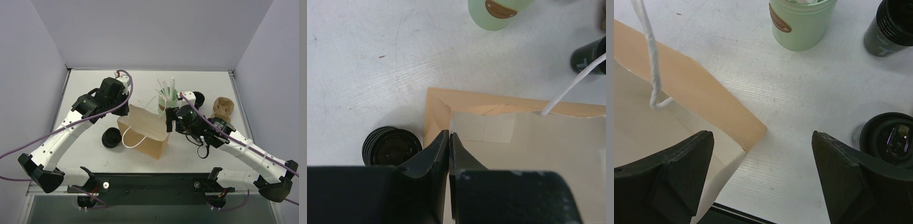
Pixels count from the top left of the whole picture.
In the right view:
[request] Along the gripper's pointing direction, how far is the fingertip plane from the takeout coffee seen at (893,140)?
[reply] 1.9 inches.
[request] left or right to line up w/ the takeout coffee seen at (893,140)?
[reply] Right.
